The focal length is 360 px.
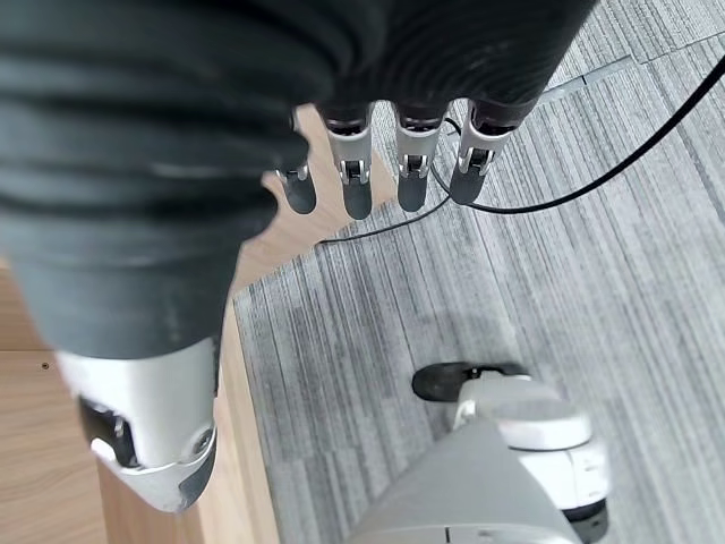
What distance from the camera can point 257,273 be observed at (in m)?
0.678

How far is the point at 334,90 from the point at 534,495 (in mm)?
191

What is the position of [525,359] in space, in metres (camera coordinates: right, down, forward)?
(0.289, 0.114, 0.576)

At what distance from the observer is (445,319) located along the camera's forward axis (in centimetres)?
62.2

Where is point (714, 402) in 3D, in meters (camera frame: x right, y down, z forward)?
(0.520, 0.161, 0.495)

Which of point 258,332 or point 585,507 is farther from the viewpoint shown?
point 258,332

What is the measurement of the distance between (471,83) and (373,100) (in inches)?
0.82

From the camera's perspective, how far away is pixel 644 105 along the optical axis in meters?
0.571

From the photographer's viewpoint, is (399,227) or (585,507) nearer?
(585,507)

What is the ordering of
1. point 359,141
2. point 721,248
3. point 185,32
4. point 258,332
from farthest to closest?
1. point 258,332
2. point 721,248
3. point 359,141
4. point 185,32

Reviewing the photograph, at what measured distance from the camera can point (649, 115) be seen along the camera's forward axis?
0.567 m

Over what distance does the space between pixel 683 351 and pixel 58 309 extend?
711mm

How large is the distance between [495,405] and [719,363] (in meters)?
0.425

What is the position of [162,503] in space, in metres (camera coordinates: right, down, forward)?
(-0.054, 0.063, 0.105)

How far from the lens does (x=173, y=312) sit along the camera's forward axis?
6.0 cm

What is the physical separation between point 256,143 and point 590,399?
650 millimetres

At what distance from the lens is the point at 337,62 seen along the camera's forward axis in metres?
0.060

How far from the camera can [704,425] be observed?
49.5cm

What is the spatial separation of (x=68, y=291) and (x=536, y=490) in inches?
8.15

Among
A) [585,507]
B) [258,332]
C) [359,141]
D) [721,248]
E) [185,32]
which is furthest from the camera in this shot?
[258,332]

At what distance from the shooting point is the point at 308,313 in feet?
2.329

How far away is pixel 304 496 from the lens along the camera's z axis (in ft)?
2.169
